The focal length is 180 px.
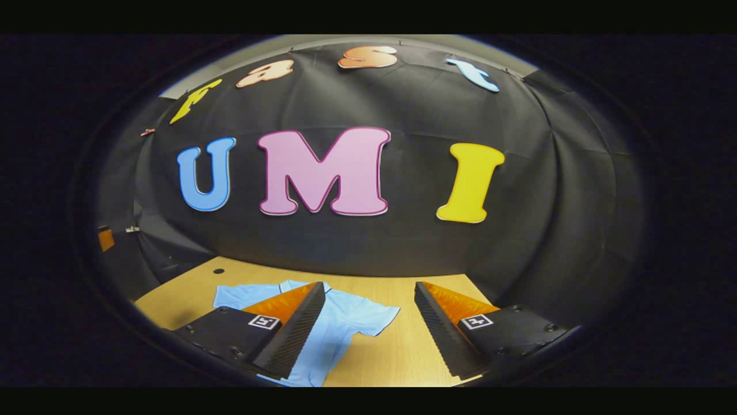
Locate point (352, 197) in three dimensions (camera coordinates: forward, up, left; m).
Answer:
(0.463, 0.072, 0.045)

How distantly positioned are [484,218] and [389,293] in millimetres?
430

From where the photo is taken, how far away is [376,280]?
0.624 meters

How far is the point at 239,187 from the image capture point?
0.436 m

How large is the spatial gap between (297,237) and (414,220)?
37.1 centimetres

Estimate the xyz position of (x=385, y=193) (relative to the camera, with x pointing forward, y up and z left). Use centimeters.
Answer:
(45.9, 8.2, -4.4)

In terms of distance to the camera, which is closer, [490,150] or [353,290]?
[490,150]

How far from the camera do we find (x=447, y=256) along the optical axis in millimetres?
569

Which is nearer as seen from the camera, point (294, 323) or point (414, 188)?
point (294, 323)

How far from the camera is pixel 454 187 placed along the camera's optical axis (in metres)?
0.441

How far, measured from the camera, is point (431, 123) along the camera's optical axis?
362 mm

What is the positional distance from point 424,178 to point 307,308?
436mm

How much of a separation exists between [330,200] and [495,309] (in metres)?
0.456

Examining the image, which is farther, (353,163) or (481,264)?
(481,264)

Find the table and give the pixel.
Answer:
[397,351]

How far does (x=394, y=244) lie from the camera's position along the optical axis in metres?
0.543

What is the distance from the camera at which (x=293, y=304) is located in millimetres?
99

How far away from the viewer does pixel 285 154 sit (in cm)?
39.5
